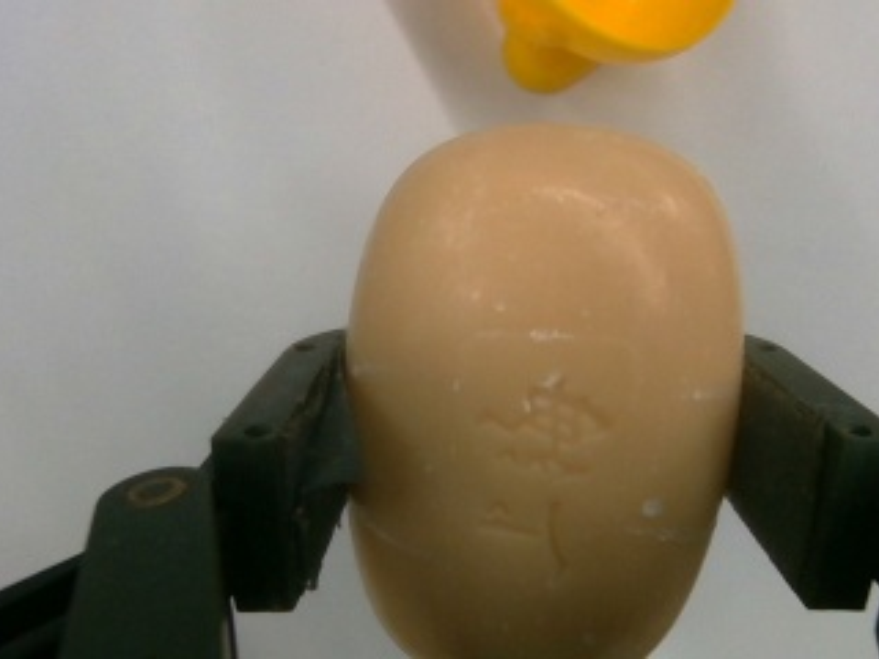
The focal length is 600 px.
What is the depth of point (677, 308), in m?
0.078
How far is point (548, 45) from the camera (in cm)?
16.4
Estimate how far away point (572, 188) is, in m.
0.078
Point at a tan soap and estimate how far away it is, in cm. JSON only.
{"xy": [545, 336], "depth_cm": 7.6}
